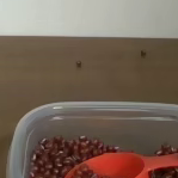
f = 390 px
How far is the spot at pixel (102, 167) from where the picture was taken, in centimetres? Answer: 28.5 centimetres
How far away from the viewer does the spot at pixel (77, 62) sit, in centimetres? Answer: 54.6 centimetres
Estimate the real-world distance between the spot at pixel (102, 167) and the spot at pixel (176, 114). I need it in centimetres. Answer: 7.8 centimetres
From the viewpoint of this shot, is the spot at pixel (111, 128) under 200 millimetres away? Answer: no
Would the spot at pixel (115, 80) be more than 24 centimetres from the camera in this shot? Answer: yes
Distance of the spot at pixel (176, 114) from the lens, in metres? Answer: 0.318 metres
